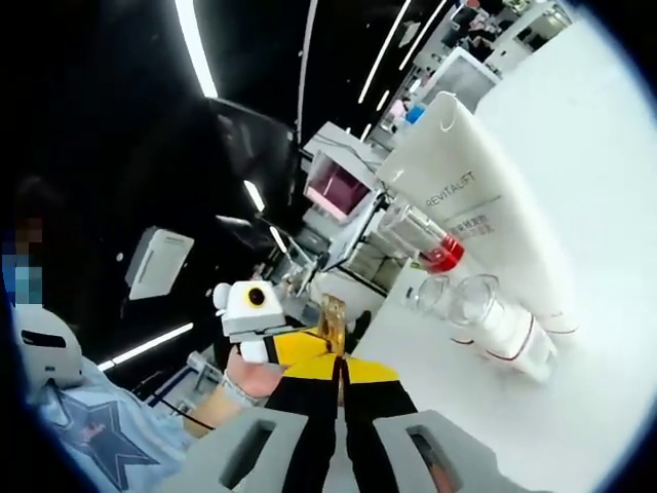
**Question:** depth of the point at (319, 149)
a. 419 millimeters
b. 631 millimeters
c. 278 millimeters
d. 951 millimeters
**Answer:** b

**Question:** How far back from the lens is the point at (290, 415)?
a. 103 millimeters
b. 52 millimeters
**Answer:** b

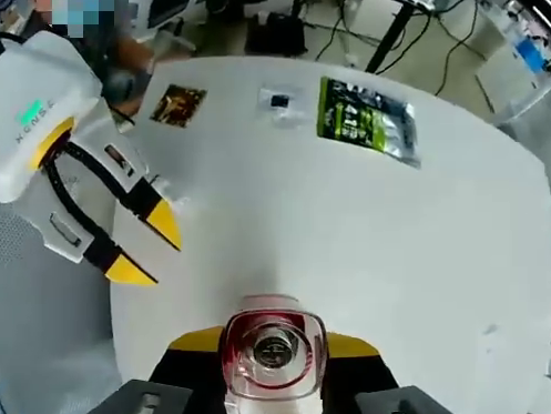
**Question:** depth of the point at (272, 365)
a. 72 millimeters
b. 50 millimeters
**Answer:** a

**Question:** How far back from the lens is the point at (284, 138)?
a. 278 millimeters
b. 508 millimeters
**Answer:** a

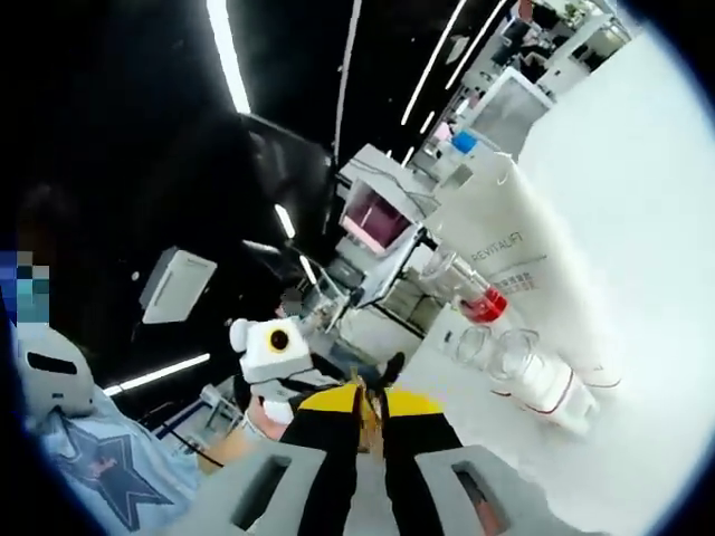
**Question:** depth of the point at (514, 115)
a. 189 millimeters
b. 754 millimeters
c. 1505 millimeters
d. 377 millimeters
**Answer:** b

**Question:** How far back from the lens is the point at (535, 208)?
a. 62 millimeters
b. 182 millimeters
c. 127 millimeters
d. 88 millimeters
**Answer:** a

